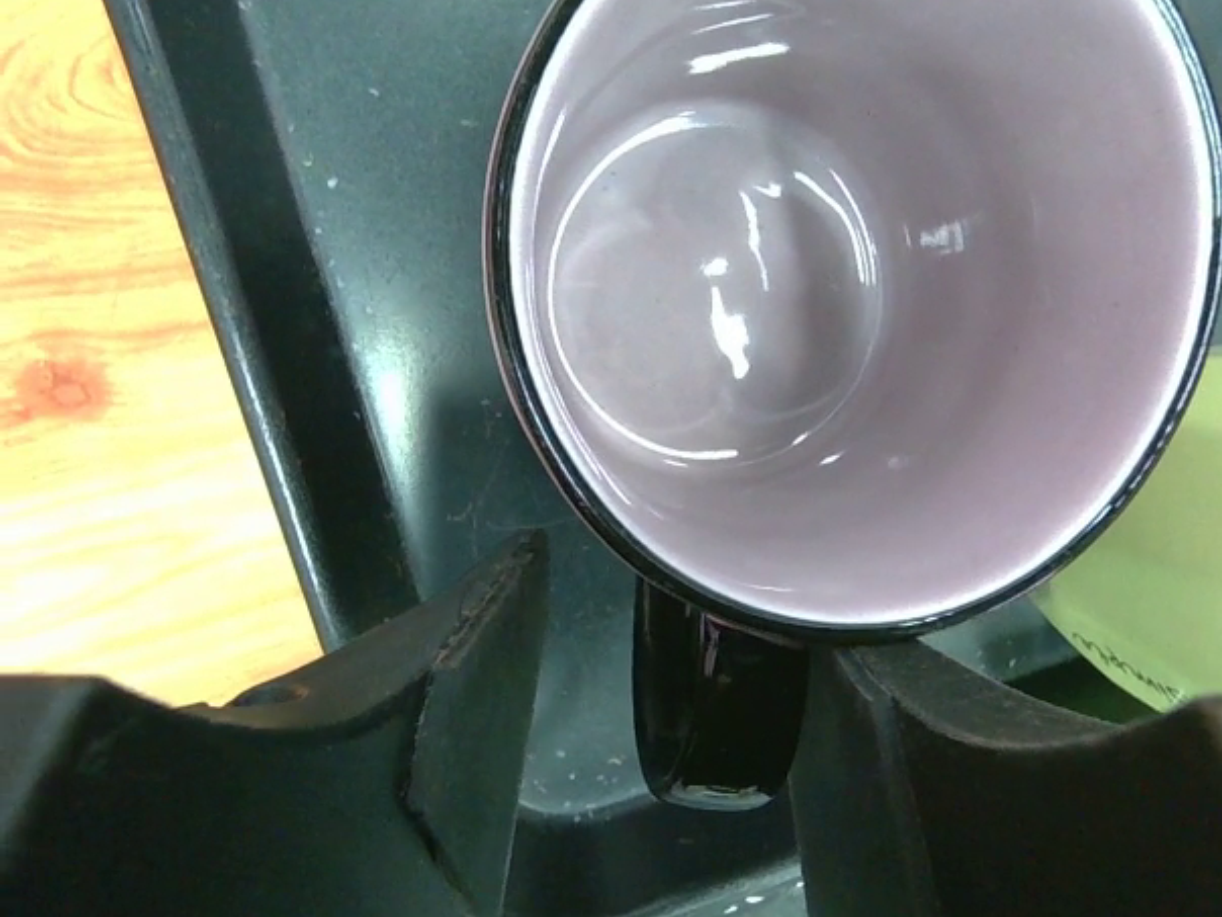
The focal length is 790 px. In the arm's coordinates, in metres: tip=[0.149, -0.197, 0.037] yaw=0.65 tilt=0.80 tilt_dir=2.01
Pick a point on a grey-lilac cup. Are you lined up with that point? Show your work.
Grey-lilac cup: at (850, 274)
Going straight down, the gripper lands at: (655, 560)
Offset right in the picture ≈ 0.032 m
Offset up in the picture ≈ 0.054 m
Picture right, in the arm's axes = (cos(yaw), sin(yaw)) = (cos(0.65), sin(0.65)) = (0.796, 0.605)
Picture up, in the arm's axes = (-sin(yaw), cos(yaw)) = (-0.605, 0.796)
Move = offset right × picture right + offset up × picture up = 0.032 × (0.796, 0.605) + 0.054 × (-0.605, 0.796) = (-0.007, 0.062) m
New position = tip + move = (0.149, -0.197) + (-0.007, 0.062) = (0.142, -0.135) m
Length of the move = √((-0.007)² + 0.062²) = 0.062 m
Lined up (within 0.02 m)? 0.062 ≥ 0.02, so no
